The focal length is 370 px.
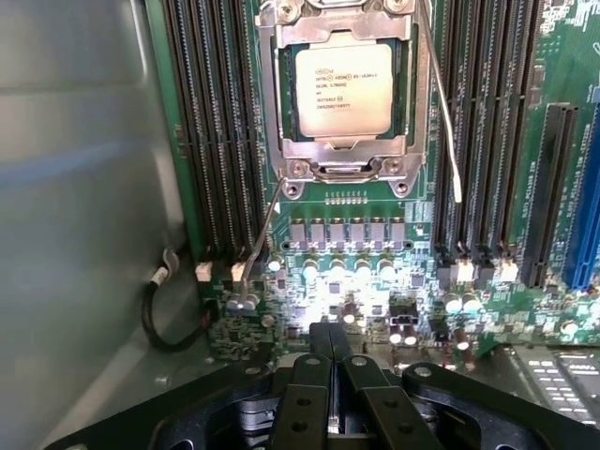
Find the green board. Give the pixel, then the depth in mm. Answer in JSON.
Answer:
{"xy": [375, 245], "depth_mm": 199}

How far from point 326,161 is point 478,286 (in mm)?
108

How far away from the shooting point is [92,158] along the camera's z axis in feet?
0.47

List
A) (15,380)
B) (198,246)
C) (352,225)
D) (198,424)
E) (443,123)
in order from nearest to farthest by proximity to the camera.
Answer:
(198,424) < (15,380) < (443,123) < (352,225) < (198,246)

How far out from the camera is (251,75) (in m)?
0.17

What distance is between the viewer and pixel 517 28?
0.15 meters

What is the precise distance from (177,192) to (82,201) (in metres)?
0.07

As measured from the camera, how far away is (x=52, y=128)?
0.401ft

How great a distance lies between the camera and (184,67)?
175mm

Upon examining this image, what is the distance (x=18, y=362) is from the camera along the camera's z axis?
0.11 meters

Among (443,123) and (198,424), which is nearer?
(198,424)

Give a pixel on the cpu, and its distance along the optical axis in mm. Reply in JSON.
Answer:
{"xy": [343, 90], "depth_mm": 166}

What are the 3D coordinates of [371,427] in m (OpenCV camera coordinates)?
(0.016, 0.043, 0.079)

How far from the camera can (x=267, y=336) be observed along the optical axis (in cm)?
23.4

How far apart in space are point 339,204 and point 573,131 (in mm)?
108

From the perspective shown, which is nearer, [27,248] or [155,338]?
[27,248]

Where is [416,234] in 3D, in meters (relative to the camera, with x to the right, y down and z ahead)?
(0.062, 0.003, 0.194)

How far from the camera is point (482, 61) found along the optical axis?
0.519ft

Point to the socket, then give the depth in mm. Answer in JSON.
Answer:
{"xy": [347, 155], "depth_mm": 176}

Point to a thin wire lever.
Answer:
(450,142)
